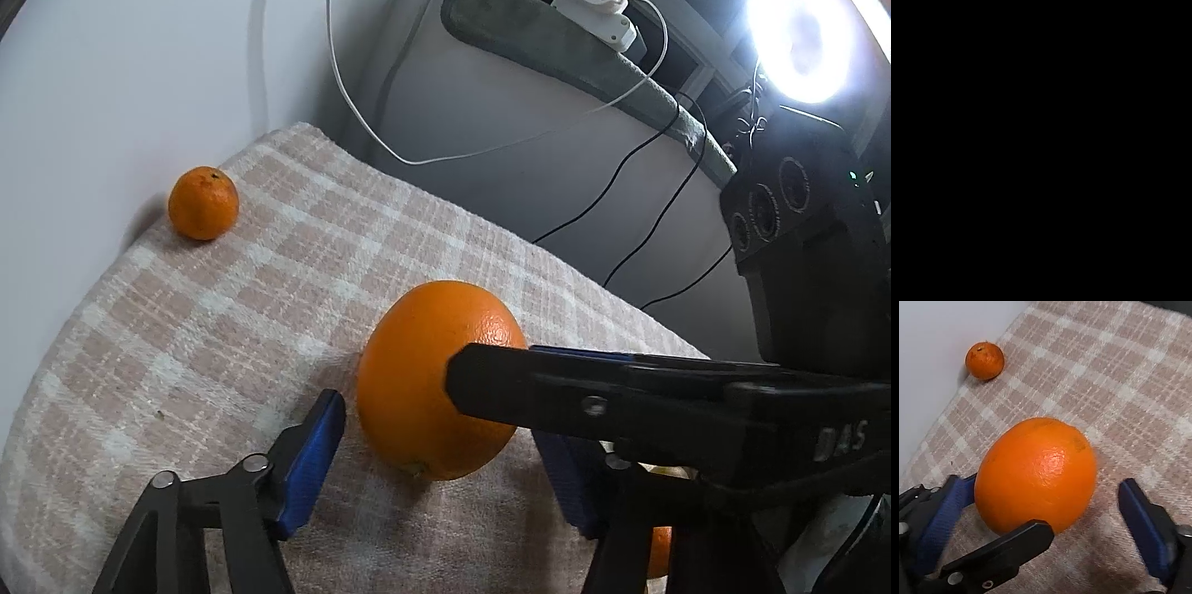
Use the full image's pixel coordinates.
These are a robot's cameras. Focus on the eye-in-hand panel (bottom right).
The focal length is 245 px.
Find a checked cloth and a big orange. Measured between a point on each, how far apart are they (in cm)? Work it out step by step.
Checked cloth: at (1176, 404), depth ≈ 14.0 cm
Big orange: at (1035, 473), depth ≈ 11.0 cm
Gap in the image plane ≈ 9.6 cm
Depth gap = 14.0 - 11.0 = 3.0 cm
Total distance = √(gap in the image plane² + depth gap²) = √(9.6² + 3.0²) = 10.1 cm
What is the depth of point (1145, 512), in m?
0.083
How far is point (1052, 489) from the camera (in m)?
0.109
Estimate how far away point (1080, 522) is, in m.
0.141
